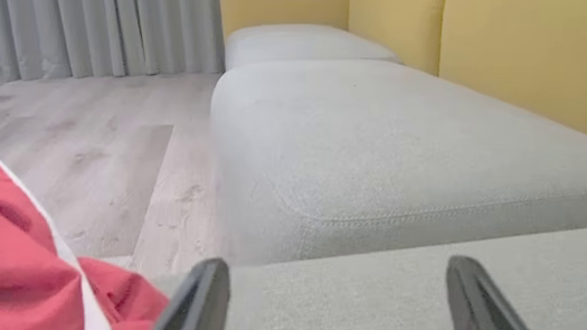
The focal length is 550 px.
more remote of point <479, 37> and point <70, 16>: point <70, 16>
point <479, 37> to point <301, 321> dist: 1225 millimeters
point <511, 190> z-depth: 640 millimeters
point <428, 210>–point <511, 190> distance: 113 millimeters
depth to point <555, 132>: 833 millimeters
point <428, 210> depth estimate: 613 millimeters
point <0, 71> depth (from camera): 3543 millimeters
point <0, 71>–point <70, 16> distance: 557 millimeters
